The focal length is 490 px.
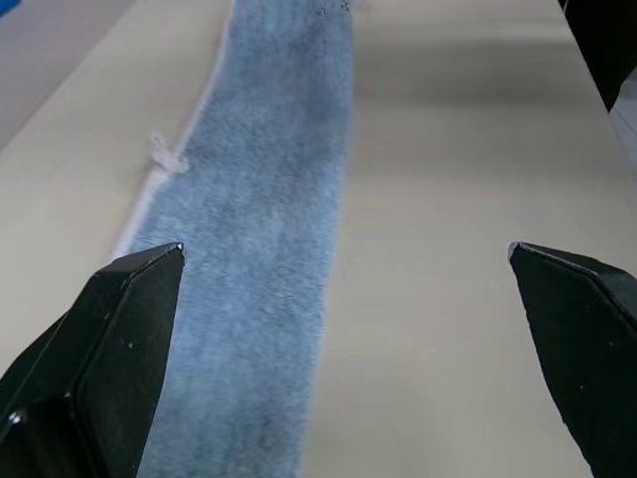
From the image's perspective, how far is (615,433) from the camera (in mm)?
71

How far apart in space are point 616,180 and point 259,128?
0.200m

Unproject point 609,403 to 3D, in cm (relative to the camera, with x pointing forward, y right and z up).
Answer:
(7.2, 4.3, -2.4)

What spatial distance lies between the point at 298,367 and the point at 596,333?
0.436ft

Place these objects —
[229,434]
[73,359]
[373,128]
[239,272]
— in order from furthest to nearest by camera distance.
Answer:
[373,128]
[239,272]
[229,434]
[73,359]

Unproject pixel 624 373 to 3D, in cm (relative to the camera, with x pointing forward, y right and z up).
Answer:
(6.9, 4.3, -1.9)

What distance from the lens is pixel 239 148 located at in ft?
0.948

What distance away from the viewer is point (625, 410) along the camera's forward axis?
69 mm

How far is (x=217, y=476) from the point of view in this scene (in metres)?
0.165

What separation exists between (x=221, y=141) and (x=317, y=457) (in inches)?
7.64

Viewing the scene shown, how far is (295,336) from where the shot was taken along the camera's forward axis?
0.201 m

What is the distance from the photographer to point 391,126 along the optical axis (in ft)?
0.964

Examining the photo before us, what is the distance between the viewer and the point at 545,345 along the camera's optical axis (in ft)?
0.300

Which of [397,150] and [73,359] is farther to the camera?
[397,150]

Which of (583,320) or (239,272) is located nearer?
(583,320)

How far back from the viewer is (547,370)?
3.59 inches

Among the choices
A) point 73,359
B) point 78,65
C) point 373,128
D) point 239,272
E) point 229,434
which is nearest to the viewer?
point 73,359

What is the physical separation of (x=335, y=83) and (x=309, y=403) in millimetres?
222

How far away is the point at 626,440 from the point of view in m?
0.069

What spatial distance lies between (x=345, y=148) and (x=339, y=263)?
0.279 ft

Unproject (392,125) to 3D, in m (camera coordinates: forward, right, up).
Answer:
(0.295, 0.044, 0.069)

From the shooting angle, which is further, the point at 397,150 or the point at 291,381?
the point at 397,150
